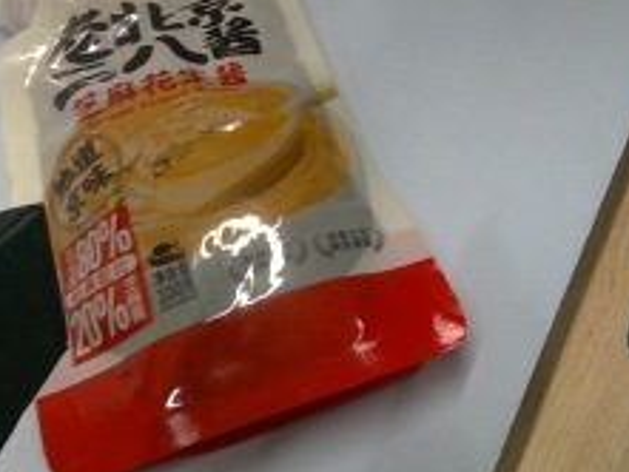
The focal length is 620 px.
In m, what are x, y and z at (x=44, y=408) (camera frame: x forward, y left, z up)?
(0.128, 0.057, -0.037)

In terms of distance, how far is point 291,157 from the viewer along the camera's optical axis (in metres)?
0.14

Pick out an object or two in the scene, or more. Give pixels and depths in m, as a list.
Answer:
- flat sauce pouch (214, 191): 0.136 m

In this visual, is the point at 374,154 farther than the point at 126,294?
Yes

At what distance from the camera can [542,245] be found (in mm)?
147

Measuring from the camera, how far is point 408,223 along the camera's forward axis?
0.463ft

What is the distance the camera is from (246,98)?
0.504 feet

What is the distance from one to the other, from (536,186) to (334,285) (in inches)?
2.50

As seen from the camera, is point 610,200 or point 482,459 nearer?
point 482,459

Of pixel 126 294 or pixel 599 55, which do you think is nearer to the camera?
pixel 126 294

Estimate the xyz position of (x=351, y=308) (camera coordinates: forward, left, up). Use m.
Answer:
(0.125, -0.007, -0.015)

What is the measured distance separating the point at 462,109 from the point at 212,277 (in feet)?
0.28

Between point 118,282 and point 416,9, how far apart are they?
12.4 cm

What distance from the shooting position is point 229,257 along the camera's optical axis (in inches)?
5.03

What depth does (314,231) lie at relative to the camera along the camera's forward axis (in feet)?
0.43

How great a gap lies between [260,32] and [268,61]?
0.036 ft

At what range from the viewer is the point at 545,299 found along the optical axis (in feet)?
0.46

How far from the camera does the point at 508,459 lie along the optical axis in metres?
0.12
